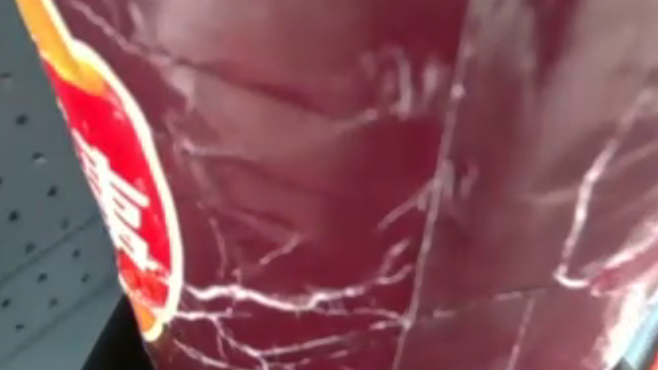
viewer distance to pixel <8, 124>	30.6 centimeters
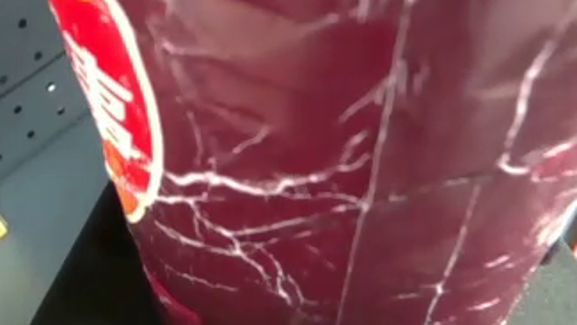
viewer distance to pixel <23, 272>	33.1 centimeters
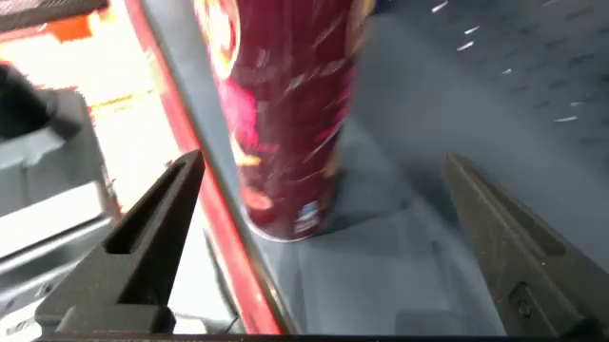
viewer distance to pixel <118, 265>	7.2 centimeters
